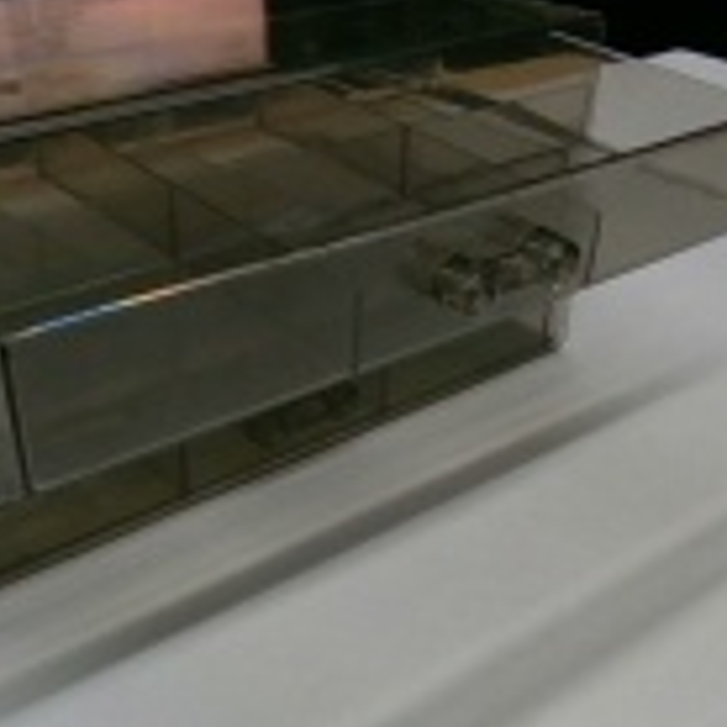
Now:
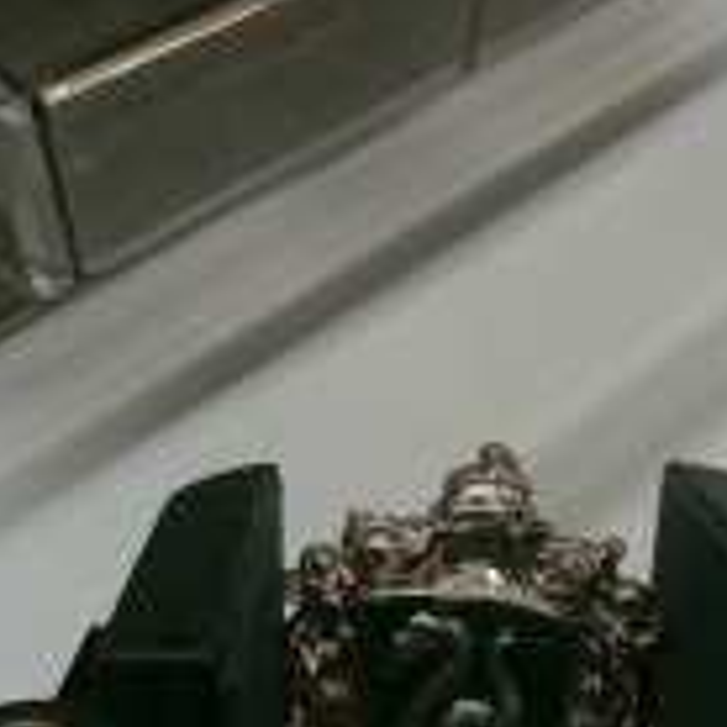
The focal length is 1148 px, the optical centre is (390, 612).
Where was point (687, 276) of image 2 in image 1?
[569, 563]
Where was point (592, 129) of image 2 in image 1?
[497, 457]
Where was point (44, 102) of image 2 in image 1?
[8, 346]
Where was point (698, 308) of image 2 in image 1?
[577, 586]
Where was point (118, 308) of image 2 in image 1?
[84, 578]
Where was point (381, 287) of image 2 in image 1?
[309, 567]
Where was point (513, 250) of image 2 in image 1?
[423, 542]
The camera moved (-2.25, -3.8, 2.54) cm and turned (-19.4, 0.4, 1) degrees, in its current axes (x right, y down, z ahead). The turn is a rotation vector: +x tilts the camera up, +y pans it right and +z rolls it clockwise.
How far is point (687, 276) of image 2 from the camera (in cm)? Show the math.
Same point in image 1: (569, 563)
Lens distortion: small
With the camera's turn undone = (569, 563) rotated by (19.4, -0.4, -1) degrees = (570, 149)
Disparity in y = 149 - 276 = -127 px
Pixels from centre = 149 - 612 = -463 px
Depth = (focal length * move down - pixels from centre * move ahead) / disparity = (1148 * (-3.8) - (-463) * 2.54) / (-127) = (-4362.4 - (-1176.02)) / (-127) = -3186.38 / (-127) = 25.1 cm
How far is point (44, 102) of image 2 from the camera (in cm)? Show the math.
Same point in image 1: (8, 346)
Lens distortion: small
With the camera's turn undone = (8, 346) rotated by (19.4, -0.4, -1) degrees = (-69, -111)
Disparity in y = -111 - 102 = -213 px
Pixels from centre = -111 - 612 = -723 px
Depth = (focal length * move down - pixels from centre * move ahead) / disparity = (1148 * (-3.8) - (-723) * 2.54) / (-213) = (-4362.4 - (-1836.42)) / (-213) = -2525.98 / (-213) = 11.9 cm
